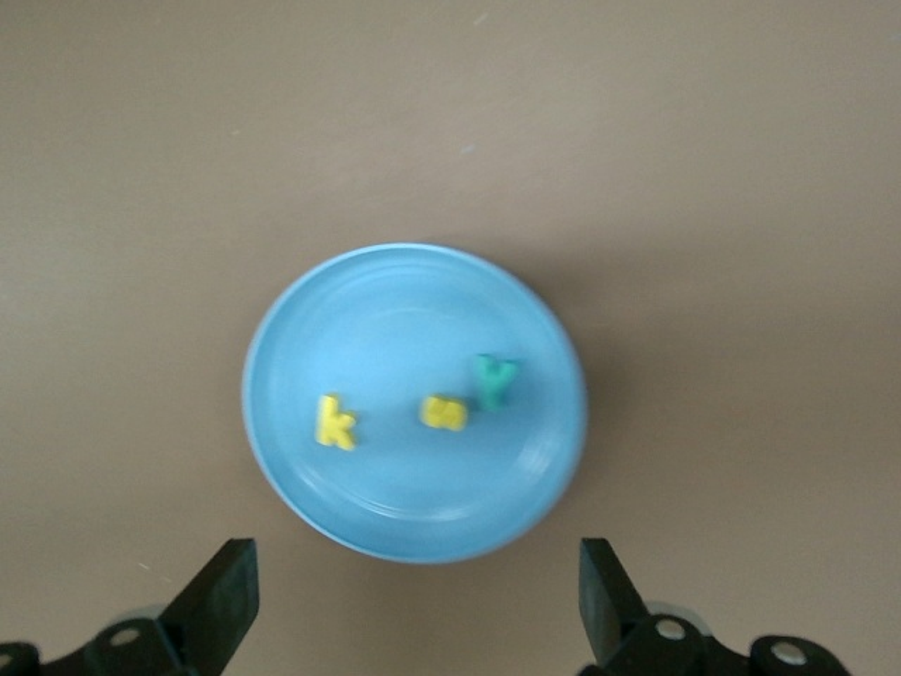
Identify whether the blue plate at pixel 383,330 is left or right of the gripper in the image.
Left

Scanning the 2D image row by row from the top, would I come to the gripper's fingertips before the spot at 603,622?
Yes

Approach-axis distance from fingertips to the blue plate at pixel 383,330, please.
~6.7 in

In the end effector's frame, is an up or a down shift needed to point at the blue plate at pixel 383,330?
Up

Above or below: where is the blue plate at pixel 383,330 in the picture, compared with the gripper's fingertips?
Above

